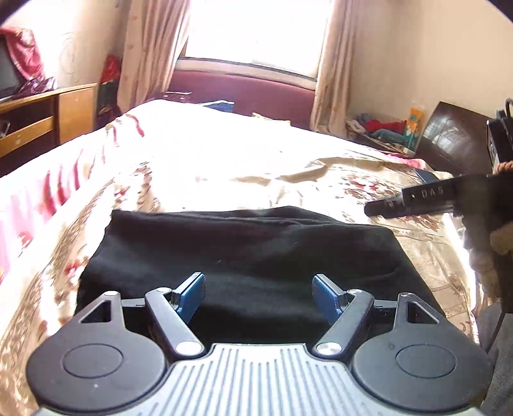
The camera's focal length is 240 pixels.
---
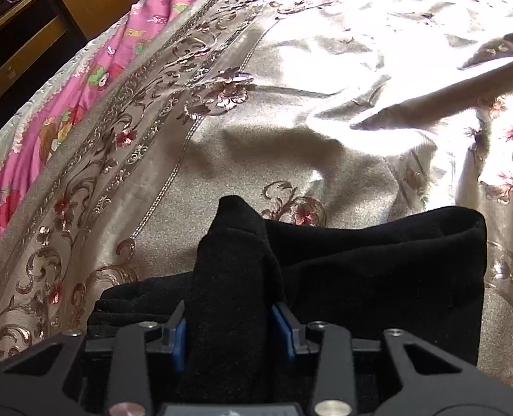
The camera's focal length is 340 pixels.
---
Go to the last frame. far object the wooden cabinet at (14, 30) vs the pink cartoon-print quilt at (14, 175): The wooden cabinet.
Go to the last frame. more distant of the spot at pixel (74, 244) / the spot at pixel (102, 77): The spot at pixel (102, 77).
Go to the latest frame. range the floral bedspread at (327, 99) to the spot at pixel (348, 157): 84 mm.
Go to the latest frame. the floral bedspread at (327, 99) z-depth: 318 mm.
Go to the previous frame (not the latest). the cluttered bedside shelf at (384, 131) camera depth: 1738 mm.
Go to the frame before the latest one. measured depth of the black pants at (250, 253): 242 mm.
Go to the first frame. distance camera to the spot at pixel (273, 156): 678 mm.
